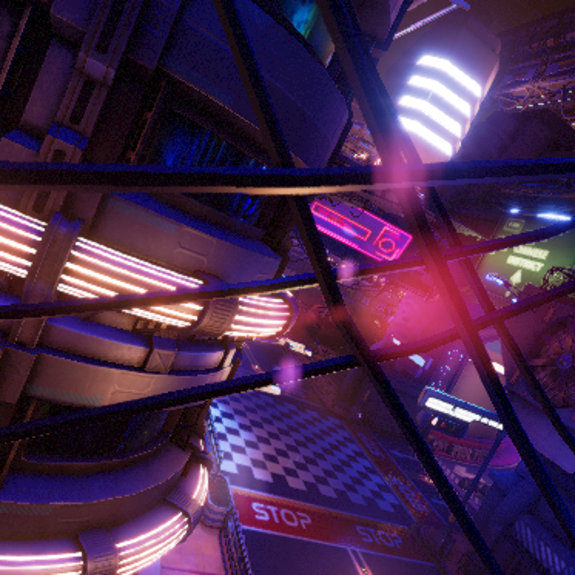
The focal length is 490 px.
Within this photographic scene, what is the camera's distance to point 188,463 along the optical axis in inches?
432

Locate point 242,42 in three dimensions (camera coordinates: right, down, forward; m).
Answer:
(-0.07, -0.42, 0.88)

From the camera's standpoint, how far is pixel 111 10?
5996mm

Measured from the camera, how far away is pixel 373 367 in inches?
43.2

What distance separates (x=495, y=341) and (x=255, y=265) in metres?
34.4

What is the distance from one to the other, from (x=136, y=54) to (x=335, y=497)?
22482mm

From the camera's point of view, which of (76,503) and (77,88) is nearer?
(77,88)

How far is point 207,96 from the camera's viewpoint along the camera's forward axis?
6.79 meters

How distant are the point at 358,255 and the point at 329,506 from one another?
17.5m

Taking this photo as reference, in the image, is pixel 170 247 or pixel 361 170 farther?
pixel 170 247

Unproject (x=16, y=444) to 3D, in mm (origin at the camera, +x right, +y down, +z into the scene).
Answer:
(-3847, 2274, 7240)

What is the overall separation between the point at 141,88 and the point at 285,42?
208 centimetres

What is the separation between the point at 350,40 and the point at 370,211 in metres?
33.1

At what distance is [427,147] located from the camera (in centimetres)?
5932

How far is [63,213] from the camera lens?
20.6 ft

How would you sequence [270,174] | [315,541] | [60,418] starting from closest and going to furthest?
[270,174], [60,418], [315,541]

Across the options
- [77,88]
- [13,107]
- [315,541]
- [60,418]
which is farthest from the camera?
[315,541]

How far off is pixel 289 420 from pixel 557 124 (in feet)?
98.7

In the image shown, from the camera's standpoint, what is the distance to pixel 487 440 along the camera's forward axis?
4454 cm

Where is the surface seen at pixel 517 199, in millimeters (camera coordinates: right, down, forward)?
(16341, -6135, 34158)

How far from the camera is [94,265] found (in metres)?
6.30

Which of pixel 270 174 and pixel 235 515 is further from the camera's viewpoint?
pixel 235 515

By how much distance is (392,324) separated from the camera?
40890mm
